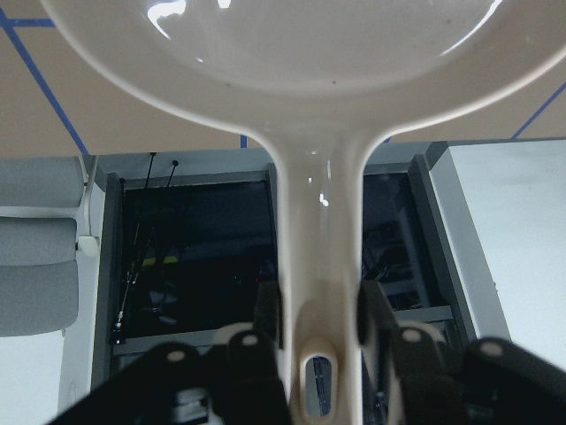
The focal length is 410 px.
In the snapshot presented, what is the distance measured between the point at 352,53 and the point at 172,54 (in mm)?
81

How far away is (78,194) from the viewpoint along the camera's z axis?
1332 millimetres

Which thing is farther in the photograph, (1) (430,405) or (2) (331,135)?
(2) (331,135)

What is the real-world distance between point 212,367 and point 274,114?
0.332 ft

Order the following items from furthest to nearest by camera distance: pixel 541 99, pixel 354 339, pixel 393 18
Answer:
1. pixel 541 99
2. pixel 393 18
3. pixel 354 339

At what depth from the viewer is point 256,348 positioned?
0.331 feet

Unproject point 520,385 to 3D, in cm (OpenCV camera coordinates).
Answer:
(5.2, 3.9, 9.2)

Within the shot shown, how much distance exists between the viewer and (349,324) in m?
0.149

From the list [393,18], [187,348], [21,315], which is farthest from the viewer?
[21,315]

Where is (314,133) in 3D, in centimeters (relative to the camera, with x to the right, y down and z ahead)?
(0.9, -3.0, 15.8)

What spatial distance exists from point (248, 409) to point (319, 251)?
0.256ft

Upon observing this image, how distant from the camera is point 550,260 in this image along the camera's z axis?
4.862 ft

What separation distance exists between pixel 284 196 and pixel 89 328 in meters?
1.503

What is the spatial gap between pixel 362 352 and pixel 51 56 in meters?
0.463

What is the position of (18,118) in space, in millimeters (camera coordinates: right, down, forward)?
(-340, -116, 515)

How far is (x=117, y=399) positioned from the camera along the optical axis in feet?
0.283

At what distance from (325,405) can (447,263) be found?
1.590 metres

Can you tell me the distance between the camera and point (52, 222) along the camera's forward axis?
1.340 metres

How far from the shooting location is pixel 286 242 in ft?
0.508

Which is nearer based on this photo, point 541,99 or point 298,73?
point 298,73

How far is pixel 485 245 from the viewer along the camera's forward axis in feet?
4.929

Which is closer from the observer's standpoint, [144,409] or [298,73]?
[144,409]

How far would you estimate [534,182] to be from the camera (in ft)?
5.378
